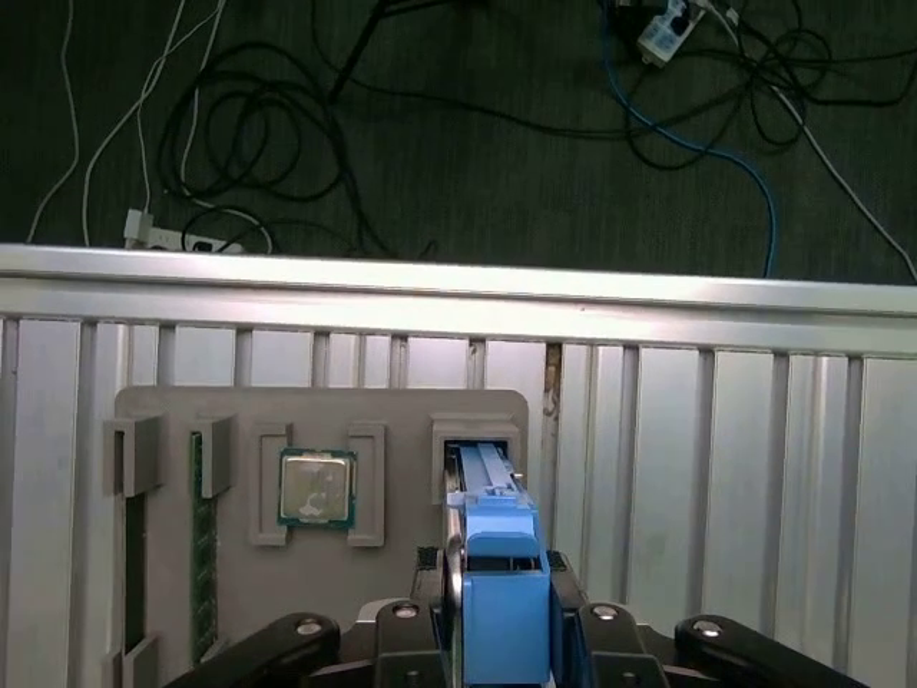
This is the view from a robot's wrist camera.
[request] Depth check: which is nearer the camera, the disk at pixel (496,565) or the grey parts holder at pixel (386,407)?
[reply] the disk
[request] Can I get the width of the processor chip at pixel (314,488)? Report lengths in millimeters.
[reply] 36 mm
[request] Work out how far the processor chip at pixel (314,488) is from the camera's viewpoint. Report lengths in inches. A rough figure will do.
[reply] 11 in
